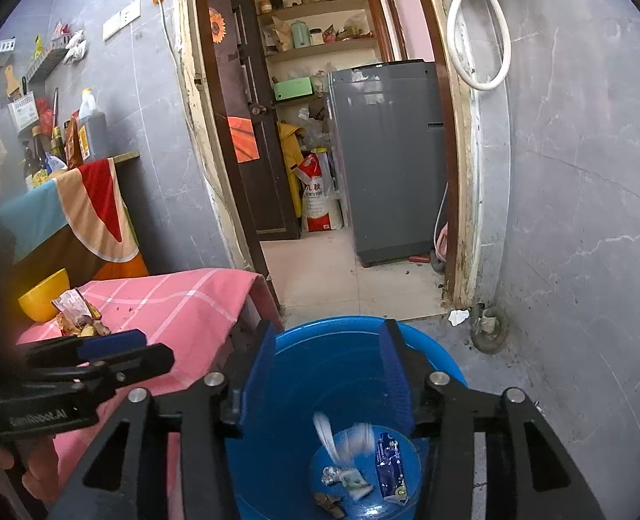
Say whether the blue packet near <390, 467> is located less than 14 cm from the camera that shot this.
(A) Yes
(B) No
(B)
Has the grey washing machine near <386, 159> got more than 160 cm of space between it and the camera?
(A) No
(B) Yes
(A)
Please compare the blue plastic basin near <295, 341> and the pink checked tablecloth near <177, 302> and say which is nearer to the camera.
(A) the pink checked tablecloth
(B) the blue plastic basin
(A)
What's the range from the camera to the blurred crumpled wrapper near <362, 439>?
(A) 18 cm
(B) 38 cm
(B)
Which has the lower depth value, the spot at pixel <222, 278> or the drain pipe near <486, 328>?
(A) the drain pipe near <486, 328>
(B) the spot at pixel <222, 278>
(B)
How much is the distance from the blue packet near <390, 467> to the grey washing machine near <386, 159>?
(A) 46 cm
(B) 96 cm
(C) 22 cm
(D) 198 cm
(B)
